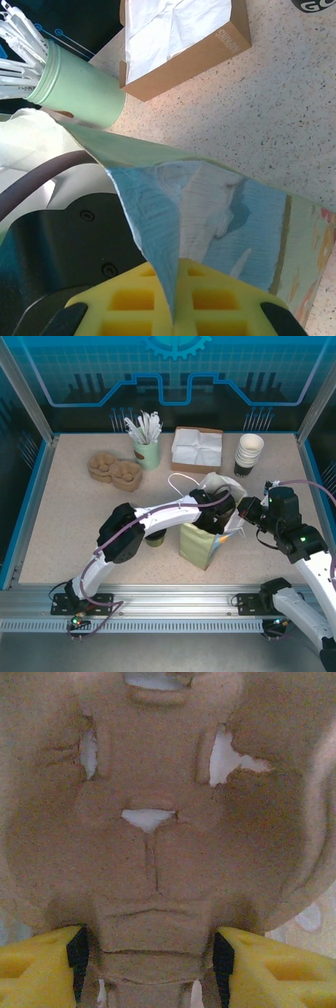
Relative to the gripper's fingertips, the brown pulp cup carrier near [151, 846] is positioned 0 inches to the right, 1 inch up and 1 inch forward.
